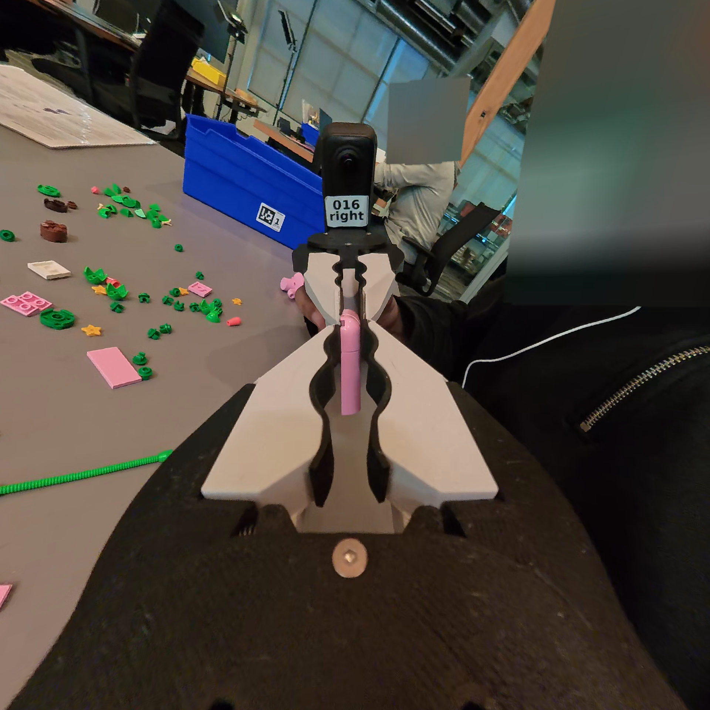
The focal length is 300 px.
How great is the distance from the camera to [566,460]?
0.211 meters

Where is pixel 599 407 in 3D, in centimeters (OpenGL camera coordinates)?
(17.0, -3.6, -20.7)

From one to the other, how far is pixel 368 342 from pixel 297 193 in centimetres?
42.4

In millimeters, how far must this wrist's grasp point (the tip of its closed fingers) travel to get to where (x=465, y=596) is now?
120

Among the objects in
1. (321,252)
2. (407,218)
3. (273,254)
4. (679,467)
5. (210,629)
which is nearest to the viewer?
(210,629)

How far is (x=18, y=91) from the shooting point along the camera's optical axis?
43.7 cm

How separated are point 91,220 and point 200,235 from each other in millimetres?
113

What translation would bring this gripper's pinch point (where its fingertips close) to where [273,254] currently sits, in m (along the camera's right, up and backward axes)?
(-0.126, 0.139, -0.304)

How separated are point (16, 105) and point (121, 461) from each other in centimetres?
57.4

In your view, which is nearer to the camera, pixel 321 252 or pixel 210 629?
pixel 210 629

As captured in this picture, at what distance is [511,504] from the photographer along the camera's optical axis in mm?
62

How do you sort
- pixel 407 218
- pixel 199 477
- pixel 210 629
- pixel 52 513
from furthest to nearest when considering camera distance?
1. pixel 407 218
2. pixel 52 513
3. pixel 199 477
4. pixel 210 629

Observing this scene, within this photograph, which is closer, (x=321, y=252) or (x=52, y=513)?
(x=52, y=513)

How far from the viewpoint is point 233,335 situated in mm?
271

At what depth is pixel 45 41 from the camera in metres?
1.733

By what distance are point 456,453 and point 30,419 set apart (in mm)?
200

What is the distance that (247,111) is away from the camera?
12.927ft

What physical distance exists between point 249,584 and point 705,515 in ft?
0.686

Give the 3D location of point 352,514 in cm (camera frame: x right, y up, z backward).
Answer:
(-0.1, -10.5, -19.7)

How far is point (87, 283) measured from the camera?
0.758ft

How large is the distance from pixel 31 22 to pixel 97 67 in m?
0.341

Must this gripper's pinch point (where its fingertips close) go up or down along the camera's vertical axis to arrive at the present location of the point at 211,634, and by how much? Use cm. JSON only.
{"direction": "down", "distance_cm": 5.4}

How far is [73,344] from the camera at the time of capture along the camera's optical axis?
189mm

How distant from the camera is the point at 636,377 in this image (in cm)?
19.7

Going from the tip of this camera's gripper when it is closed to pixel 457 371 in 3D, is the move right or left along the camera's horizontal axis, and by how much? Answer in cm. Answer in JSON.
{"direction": "right", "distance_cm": 13.8}

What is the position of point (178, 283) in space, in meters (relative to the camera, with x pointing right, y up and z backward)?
(-0.171, 0.070, -0.288)

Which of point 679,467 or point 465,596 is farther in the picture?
point 679,467
